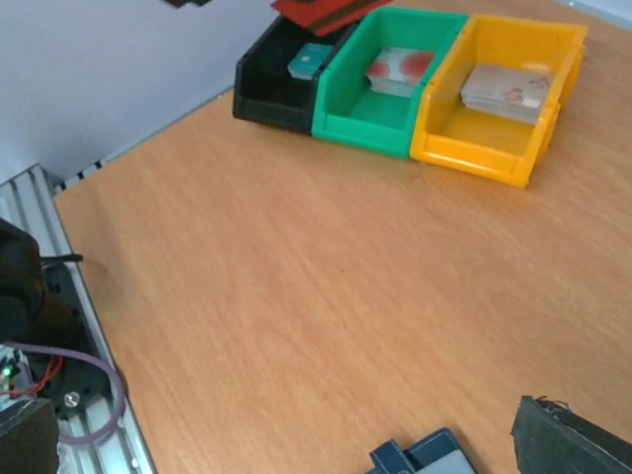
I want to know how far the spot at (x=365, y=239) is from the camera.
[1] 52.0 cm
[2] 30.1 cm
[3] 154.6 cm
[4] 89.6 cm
[1] 52.0 cm
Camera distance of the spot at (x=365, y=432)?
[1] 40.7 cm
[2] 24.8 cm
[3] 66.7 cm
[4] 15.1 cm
[1] 40.7 cm
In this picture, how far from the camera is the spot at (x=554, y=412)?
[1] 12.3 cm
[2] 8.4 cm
[2] 8.4 cm
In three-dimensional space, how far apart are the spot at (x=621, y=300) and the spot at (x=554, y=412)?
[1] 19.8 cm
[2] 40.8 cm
[2] 40.8 cm
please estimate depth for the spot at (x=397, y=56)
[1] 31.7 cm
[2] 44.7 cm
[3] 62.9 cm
[3] 62.9 cm
